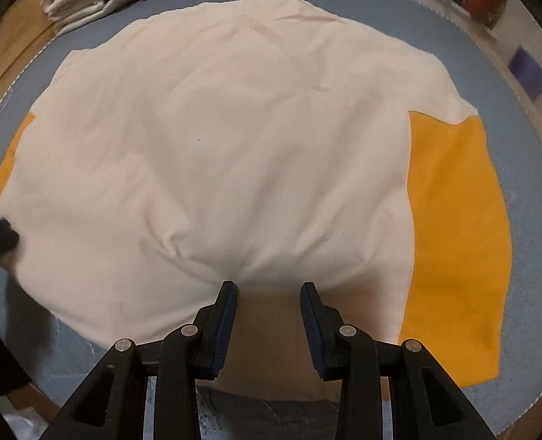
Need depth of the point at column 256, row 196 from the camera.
13.1 centimeters
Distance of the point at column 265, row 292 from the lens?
12.3 centimeters
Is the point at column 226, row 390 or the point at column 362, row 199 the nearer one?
the point at column 226, row 390
